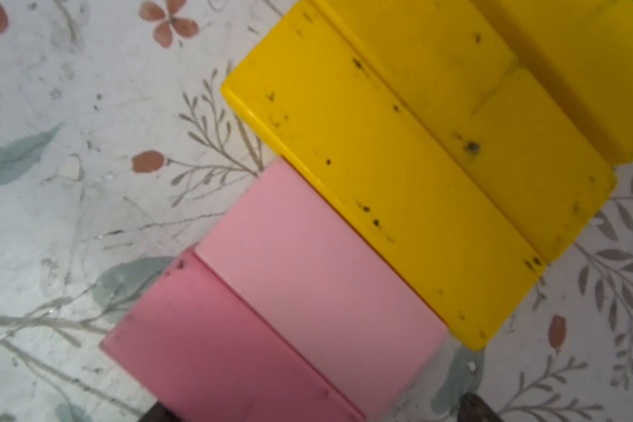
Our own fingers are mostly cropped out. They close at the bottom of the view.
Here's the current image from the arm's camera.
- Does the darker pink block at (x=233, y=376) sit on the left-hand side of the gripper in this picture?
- Yes
